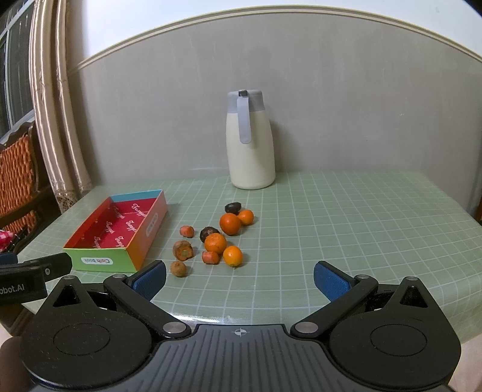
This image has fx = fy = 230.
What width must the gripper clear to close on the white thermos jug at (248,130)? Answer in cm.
My estimate is 11.9 cm.
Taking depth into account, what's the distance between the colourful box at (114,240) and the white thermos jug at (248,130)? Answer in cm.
Roughly 39.1 cm in a straight line.
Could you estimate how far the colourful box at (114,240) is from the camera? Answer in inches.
Estimated at 17.6 in.
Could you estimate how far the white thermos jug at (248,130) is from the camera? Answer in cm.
The depth is 49.0 cm.
